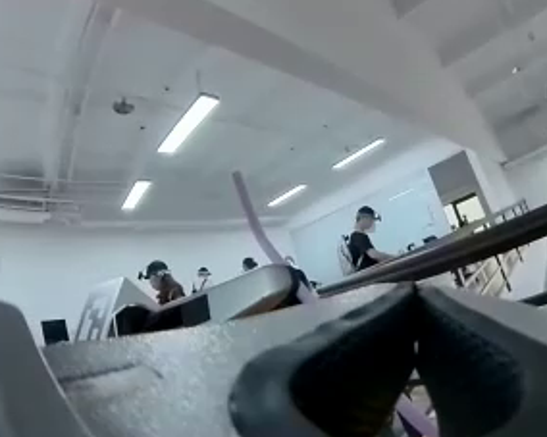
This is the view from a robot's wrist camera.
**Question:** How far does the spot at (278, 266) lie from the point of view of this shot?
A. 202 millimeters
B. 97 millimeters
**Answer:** A. 202 millimeters

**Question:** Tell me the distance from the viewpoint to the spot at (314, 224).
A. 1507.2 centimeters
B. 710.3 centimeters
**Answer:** B. 710.3 centimeters

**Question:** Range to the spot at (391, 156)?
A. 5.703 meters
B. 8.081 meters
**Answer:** A. 5.703 meters

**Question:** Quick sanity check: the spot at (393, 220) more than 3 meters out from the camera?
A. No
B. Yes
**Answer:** B. Yes

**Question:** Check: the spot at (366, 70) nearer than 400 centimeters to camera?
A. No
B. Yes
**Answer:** B. Yes

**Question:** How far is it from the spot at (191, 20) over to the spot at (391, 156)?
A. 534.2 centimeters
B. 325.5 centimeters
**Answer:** A. 534.2 centimeters

